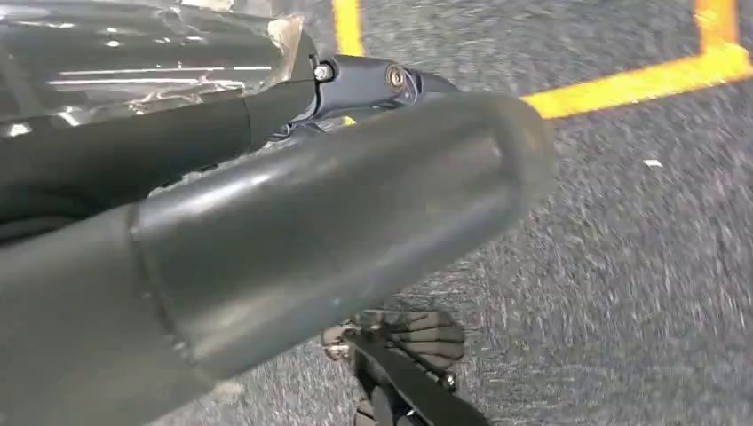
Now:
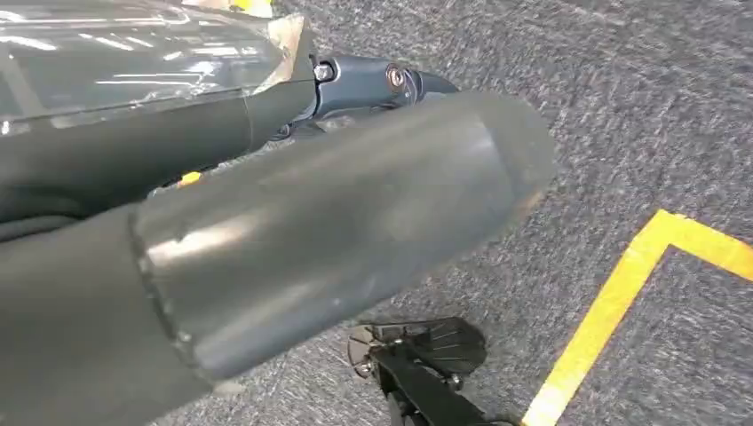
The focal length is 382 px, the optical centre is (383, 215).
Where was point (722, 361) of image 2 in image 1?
out of view
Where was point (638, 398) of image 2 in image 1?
out of view
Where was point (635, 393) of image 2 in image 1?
out of view
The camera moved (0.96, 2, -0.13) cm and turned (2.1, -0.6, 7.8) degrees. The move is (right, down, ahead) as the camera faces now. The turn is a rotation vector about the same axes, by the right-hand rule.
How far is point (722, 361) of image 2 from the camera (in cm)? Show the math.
Same point in image 1: out of view, so can't triangulate
Depth by eye ≈ 18.8 cm
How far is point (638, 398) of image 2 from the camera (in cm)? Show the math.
Same point in image 1: out of view, so can't triangulate
Depth by eye ≈ 19.8 cm
